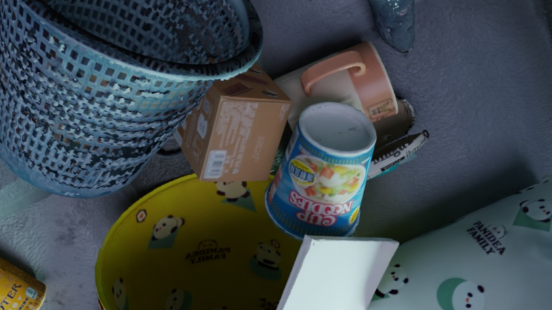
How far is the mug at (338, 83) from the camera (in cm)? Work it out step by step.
Opposite edges: (288, 118), (389, 79)
Physical span: about 11.0 cm
Span in the image = sqrt((389 - 288)^2 + (118 - 79)^2) = 108 px
Focal length: about 600 px
Depth = focal length * physical span / span in the image = 600 * 11.0 / 108 = 61.1 cm
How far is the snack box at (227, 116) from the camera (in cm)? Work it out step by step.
Opposite edges: (253, 64), (253, 181)
Physical span: about 11.8 cm
Span in the image = 181 - 64 = 117 px
Depth = focal length * physical span / span in the image = 600 * 11.8 / 117 = 60.5 cm
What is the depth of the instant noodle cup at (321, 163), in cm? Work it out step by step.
Opposite edges: (331, 102), (302, 239)
Physical span: about 13.3 cm
Span in the image = sqrt((331 - 302)^2 + (239 - 102)^2) = 140 px
Depth = focal length * physical span / span in the image = 600 * 13.3 / 140 = 57.0 cm
